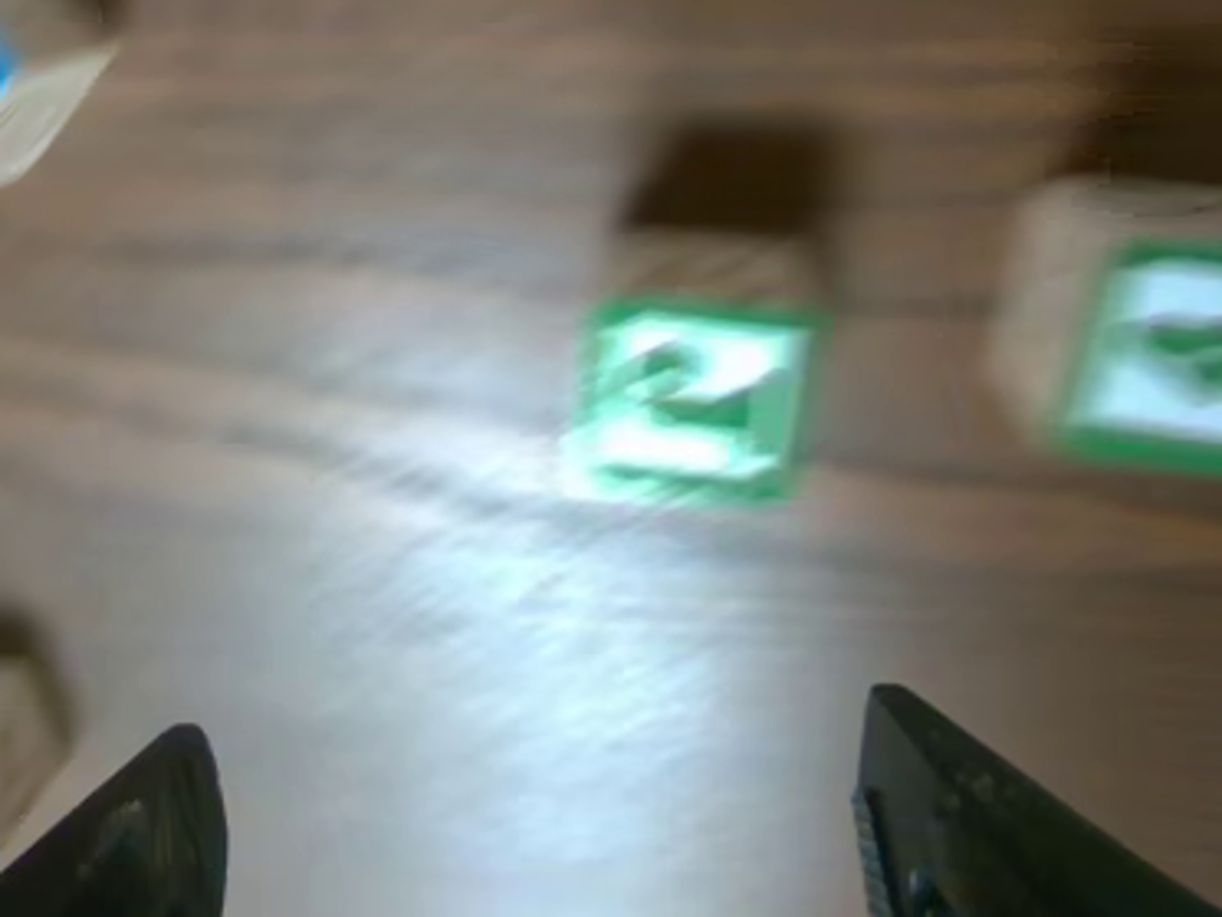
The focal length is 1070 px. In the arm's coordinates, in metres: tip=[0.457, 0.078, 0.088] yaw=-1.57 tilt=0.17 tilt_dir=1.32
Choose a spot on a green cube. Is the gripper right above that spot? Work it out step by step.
Green cube: pixel (698, 369)
Where the gripper would land: (585, 476)
Gap right in the image ≈ 0.015 m
Gap up in the image ≈ 0.017 m
Image right, in the arm's axes = (cos(yaw), sin(yaw)) = (cos(-1.57), sin(-1.57)) = (0.001, -1.000)
Image up, in the arm's axes = (-sin(yaw), cos(yaw)) = (1.000, 0.001)
Move = gap right × image right + gap up × image up = 0.015 × (0.001, -1.000) + 0.017 × (1.000, 0.001) = (0.017, -0.015) m
Target = tip + move = (0.457, 0.078) + (0.017, -0.015) = (0.474, 0.063) m
Length of the move = √(0.017² + (-0.015)²) = 0.023 m
Lined up (within 0.02 m)? 0.023 ≥ 0.02, so no
